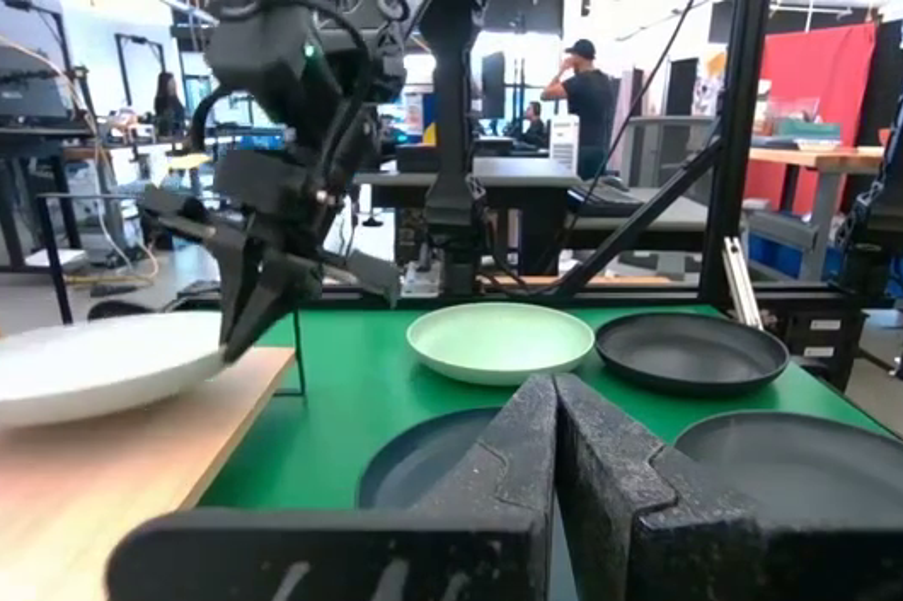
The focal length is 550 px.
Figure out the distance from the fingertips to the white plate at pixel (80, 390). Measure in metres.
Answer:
0.333
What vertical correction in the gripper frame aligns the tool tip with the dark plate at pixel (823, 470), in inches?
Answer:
down 7.9
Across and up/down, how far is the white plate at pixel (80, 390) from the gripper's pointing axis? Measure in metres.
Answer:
left 0.258 and down 0.097
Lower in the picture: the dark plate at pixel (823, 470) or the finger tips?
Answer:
the dark plate at pixel (823, 470)
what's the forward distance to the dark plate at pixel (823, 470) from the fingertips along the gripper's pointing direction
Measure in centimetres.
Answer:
25.6
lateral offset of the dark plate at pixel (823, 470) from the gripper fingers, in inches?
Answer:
right 9.2
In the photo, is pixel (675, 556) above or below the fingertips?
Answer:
below
